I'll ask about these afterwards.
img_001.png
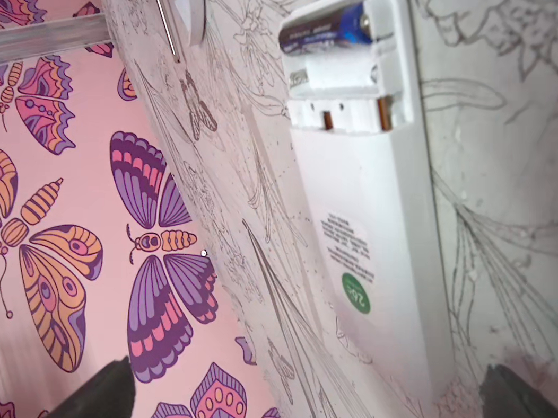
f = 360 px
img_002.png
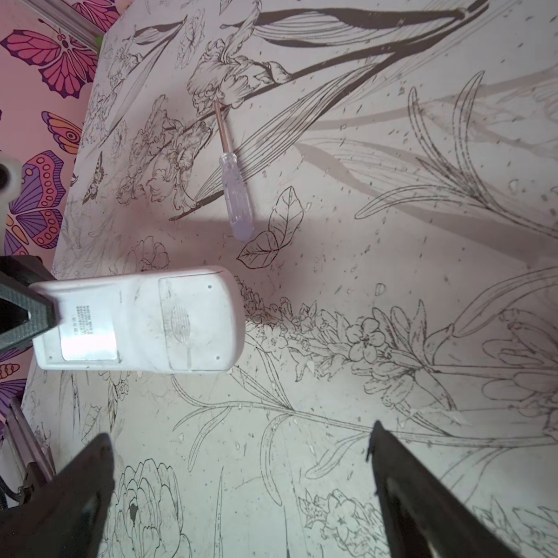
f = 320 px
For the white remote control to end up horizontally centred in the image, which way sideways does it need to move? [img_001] left
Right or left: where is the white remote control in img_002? left
